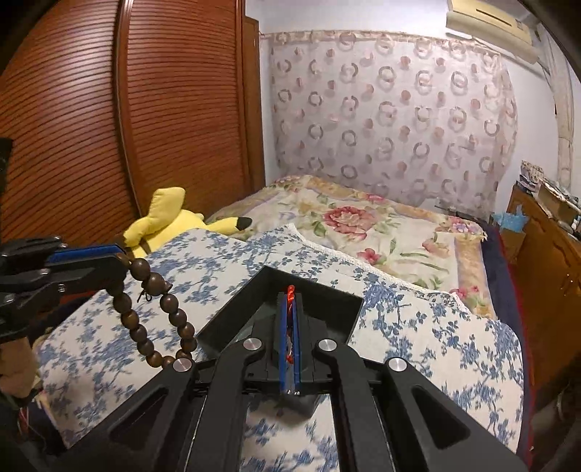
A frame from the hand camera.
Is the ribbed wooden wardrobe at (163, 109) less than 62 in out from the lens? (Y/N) Y
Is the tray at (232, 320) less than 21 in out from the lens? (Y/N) Y
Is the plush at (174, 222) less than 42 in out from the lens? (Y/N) Y
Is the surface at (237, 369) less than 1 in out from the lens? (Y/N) N
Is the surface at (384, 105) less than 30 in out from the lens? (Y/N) N
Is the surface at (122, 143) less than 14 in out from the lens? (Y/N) N
